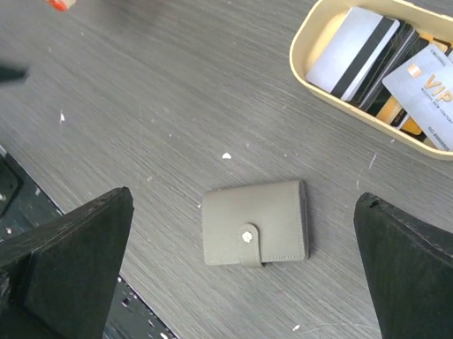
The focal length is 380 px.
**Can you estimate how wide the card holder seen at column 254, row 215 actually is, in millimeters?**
106 mm

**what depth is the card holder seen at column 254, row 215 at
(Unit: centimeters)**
36 cm

